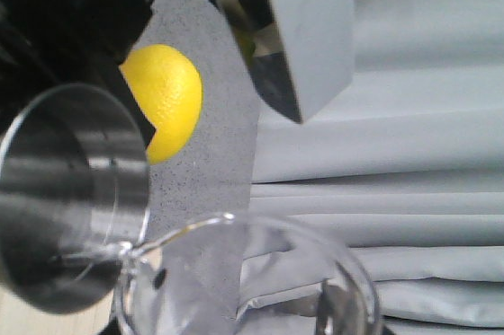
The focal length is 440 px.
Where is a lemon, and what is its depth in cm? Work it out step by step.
Pixel: (164, 80)
Edge pixels: (151, 44), (183, 147)
Apparent size = sqrt((183 - 151)**2 + (147 - 44)**2) = 108 px
Real size ~ 7.0 cm
Depth = focal length * real size / apparent size = 440 * 7.0 / 108 = 28.5 cm
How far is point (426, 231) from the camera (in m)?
0.57
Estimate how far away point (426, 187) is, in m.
0.62
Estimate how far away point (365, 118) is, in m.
0.67
